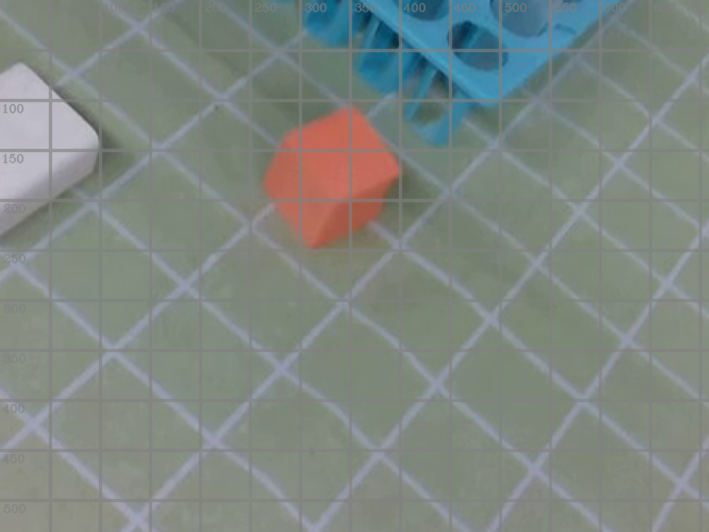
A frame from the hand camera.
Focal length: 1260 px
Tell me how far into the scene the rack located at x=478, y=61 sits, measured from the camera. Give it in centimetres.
51.3
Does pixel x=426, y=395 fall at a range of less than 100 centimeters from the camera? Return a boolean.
True
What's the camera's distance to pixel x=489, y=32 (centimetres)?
50.4
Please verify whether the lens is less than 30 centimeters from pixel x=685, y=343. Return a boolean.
False
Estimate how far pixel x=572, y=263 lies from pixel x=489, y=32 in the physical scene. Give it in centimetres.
10.1
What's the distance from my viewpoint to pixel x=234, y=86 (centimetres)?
50.5
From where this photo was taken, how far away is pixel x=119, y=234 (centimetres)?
45.4
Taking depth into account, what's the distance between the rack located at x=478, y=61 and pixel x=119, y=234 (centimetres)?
16.5
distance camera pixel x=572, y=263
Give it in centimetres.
52.2
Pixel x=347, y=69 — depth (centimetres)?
53.0
